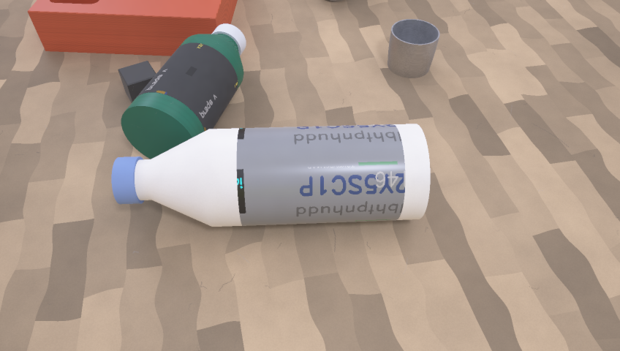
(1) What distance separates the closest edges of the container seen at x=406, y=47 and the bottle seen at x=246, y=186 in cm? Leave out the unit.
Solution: 11.5
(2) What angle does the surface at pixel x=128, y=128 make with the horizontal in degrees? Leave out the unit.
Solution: 90
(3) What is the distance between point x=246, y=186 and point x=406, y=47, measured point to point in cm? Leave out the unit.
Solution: 21.5
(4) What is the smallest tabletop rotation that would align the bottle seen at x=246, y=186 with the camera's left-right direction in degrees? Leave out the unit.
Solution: 3
